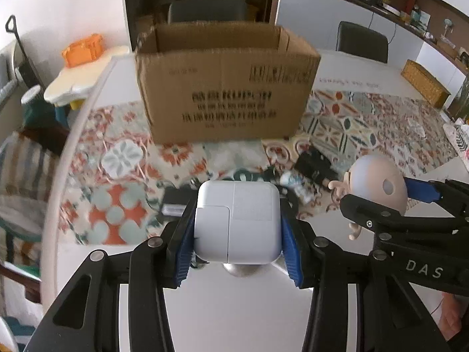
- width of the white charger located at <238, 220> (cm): 4.4
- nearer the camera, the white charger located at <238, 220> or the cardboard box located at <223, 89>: white charger
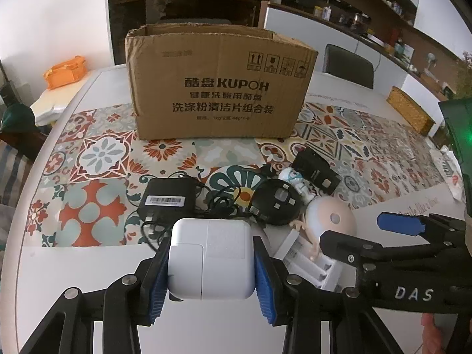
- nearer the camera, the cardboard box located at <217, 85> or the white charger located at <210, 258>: white charger
